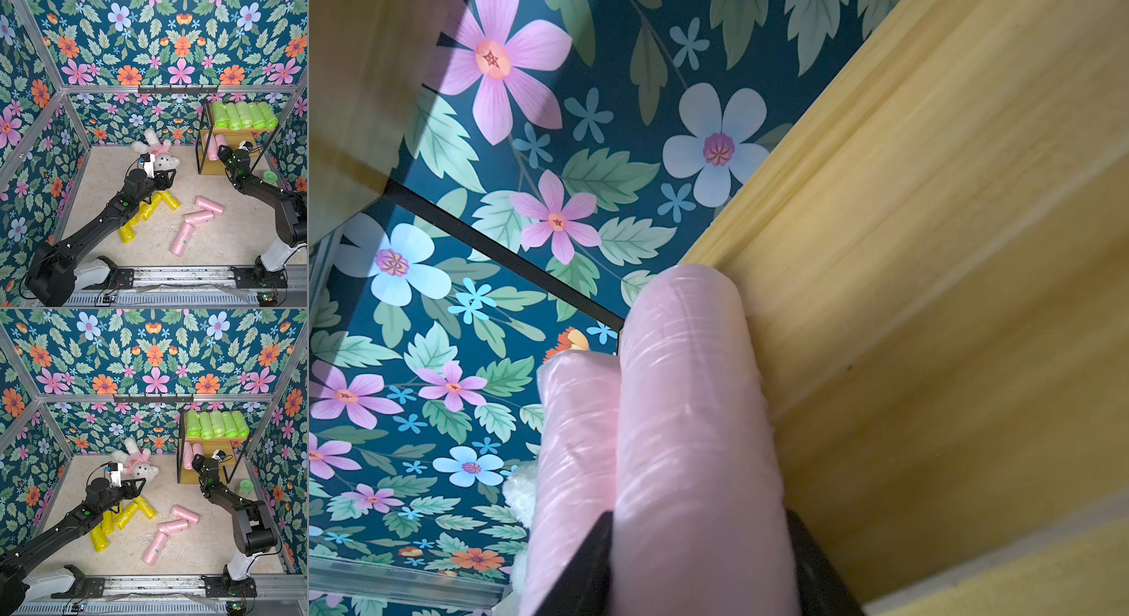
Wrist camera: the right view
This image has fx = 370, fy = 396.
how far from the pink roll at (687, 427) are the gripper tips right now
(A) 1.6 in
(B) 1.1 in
B
